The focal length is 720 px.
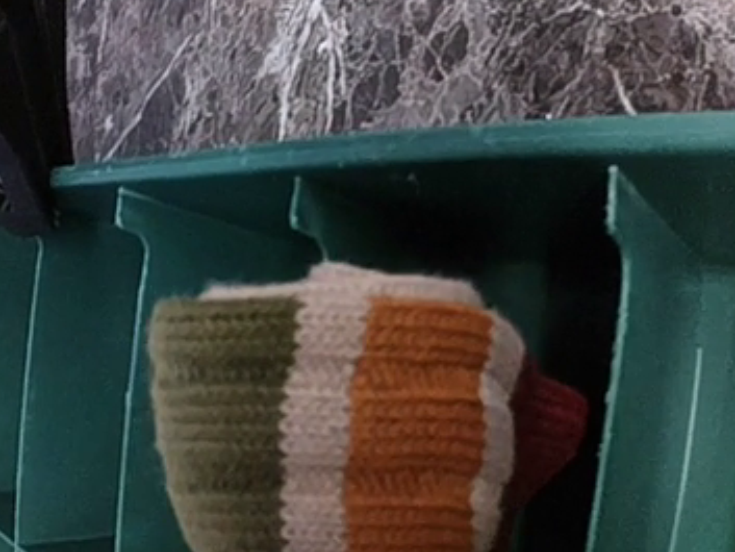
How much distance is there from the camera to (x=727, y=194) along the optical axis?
10.3 centimetres

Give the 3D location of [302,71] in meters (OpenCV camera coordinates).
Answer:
(-0.023, -0.072, 0.245)

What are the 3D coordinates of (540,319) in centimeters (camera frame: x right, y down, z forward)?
(4.4, 1.1, 17.9)

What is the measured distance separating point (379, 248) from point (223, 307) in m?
0.08

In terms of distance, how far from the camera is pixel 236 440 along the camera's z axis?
0.07 meters

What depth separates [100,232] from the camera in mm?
214

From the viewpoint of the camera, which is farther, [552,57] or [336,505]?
[552,57]

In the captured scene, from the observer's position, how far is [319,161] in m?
0.13

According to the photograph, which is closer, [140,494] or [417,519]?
[417,519]

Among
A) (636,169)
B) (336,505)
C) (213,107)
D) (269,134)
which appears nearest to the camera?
(336,505)

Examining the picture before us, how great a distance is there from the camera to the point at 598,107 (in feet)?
0.58

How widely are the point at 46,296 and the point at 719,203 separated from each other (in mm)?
191

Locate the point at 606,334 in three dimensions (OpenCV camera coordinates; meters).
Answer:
(0.059, 0.014, 0.169)

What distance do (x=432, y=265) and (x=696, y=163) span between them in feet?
0.28

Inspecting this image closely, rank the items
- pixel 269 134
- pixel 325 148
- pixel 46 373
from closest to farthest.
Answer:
pixel 325 148
pixel 46 373
pixel 269 134

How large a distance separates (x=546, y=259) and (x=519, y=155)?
0.07 metres

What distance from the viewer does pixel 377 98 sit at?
22.3 cm

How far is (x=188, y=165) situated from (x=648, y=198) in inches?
3.84

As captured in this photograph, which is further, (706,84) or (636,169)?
(706,84)

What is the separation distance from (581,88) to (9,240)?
8.06 inches

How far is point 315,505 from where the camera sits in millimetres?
74

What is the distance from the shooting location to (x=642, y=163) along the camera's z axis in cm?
10.0

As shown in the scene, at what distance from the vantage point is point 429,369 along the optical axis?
7.8 centimetres
